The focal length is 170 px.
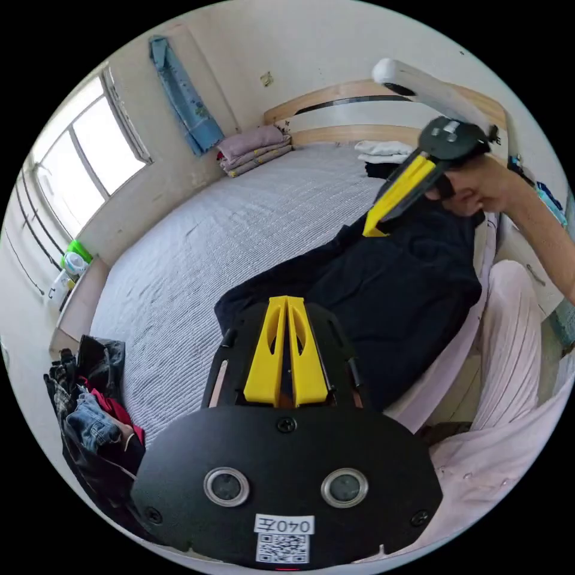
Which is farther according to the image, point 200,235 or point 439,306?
point 200,235

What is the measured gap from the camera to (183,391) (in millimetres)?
281

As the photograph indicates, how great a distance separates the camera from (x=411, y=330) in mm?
204

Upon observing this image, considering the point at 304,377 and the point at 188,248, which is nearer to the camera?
the point at 304,377

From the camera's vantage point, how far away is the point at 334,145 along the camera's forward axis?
103.3 cm

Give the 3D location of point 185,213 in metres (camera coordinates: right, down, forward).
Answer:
(-0.861, -0.656, 1.146)

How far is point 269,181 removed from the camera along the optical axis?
0.92m

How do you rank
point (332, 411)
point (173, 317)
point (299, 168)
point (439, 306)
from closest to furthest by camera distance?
point (332, 411), point (439, 306), point (173, 317), point (299, 168)

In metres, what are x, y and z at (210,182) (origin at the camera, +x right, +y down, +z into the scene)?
(-0.938, -1.301, 1.603)

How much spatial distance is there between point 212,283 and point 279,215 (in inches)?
13.88

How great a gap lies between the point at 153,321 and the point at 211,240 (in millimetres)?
398

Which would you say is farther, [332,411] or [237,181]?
[237,181]

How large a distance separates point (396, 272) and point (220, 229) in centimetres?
70.6

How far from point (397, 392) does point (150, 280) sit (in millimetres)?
972

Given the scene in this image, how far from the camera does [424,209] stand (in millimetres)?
325

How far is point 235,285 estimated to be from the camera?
0.43 meters

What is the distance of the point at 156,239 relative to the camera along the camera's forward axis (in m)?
1.05

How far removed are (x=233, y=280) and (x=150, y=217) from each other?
1940mm

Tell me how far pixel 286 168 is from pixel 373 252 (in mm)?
1113

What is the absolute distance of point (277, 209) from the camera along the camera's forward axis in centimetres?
63.3

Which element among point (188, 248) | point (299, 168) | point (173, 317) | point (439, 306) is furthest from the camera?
point (299, 168)

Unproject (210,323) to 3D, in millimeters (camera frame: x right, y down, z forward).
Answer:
(-190, 73, 371)

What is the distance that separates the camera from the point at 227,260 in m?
0.52
